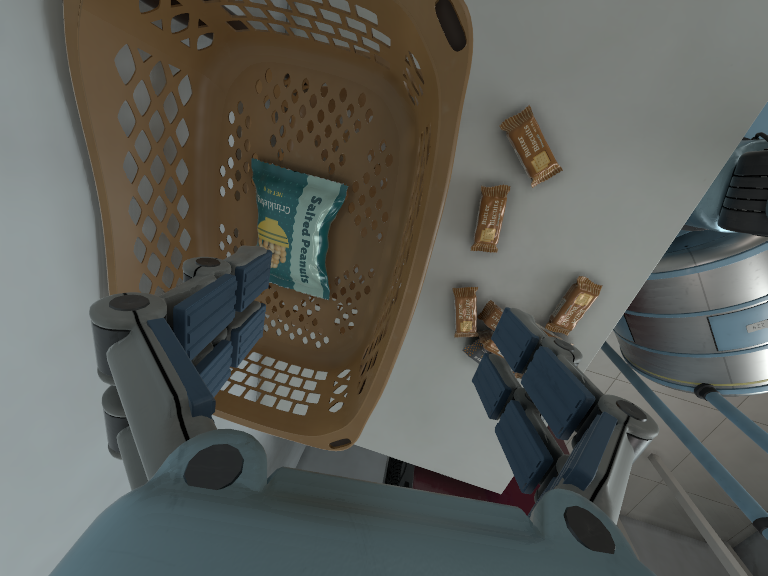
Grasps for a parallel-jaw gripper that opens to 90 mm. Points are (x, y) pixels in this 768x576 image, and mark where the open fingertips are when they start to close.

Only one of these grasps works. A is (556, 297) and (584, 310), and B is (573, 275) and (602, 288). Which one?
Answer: A

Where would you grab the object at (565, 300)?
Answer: [[546, 301], [586, 318]]

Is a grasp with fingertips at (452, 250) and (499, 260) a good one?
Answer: No

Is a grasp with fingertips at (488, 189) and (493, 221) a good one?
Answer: No

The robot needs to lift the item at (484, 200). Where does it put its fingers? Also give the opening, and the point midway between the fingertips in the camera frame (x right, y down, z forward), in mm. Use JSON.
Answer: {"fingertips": [[470, 217], [506, 220]], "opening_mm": 61, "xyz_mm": [184, -122, 520]}

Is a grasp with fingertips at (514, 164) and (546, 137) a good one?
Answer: Yes

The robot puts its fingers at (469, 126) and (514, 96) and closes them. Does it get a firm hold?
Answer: No

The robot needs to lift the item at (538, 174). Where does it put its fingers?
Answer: [[510, 161], [548, 135]]

